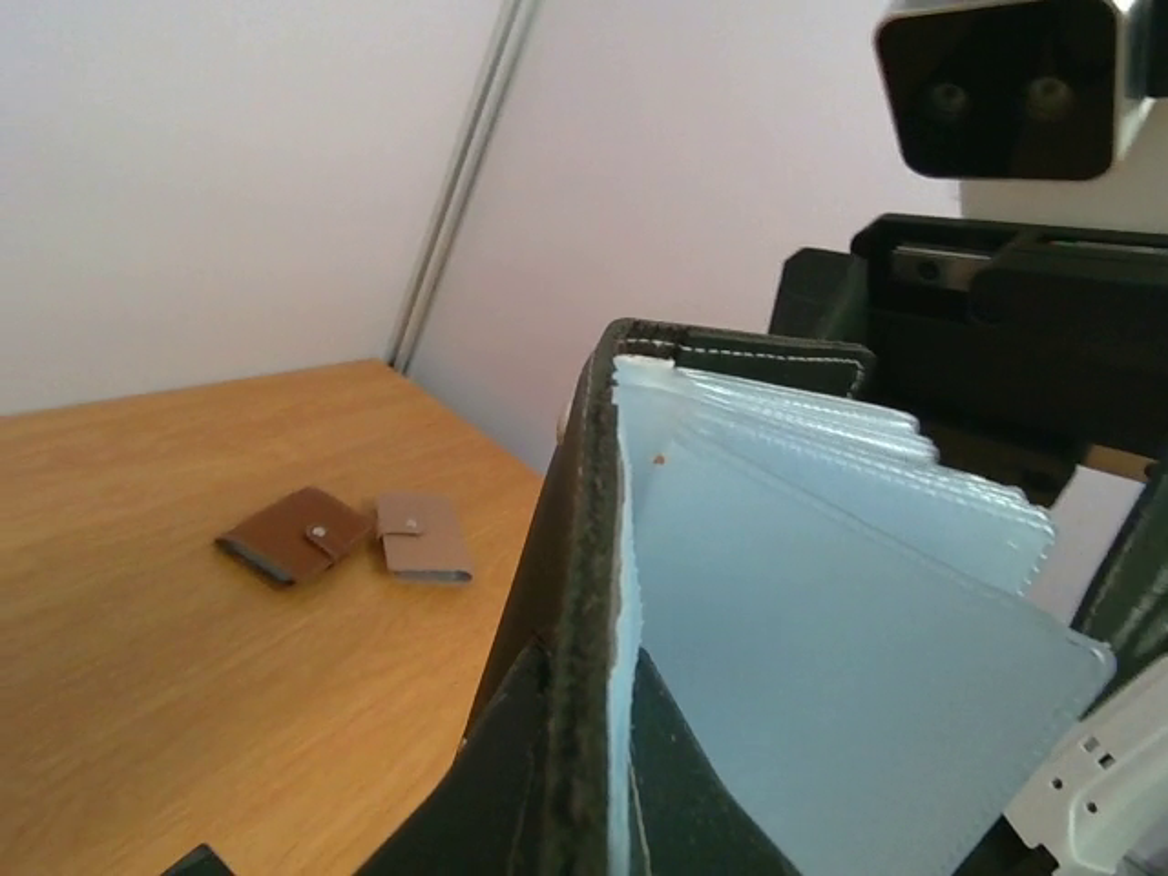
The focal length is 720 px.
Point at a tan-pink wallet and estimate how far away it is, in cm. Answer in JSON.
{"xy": [424, 537], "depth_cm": 63.9}
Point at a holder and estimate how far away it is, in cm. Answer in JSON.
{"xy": [803, 604], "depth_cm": 10.4}
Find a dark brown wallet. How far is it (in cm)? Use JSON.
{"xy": [294, 533], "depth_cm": 57.9}
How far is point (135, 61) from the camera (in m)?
0.521
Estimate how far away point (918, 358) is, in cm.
18.6
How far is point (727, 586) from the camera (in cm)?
10.5
